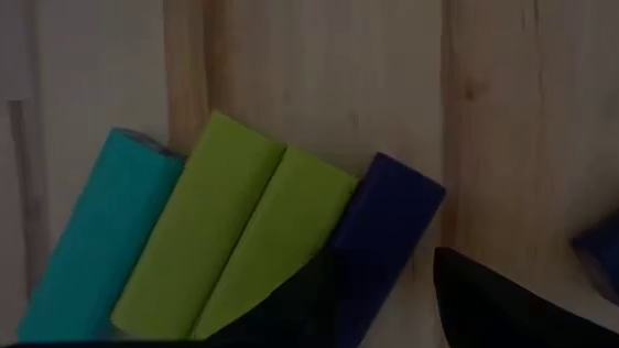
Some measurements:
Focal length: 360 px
Q: If a person described the purple block at x=379, y=225 as being to the left of the cyan block at x=89, y=242 here, did they make an error?
A: Yes
Q: In a mirror-image copy of the picture, is the cyan block at x=89, y=242 farther right than the purple block at x=379, y=225?
A: Yes
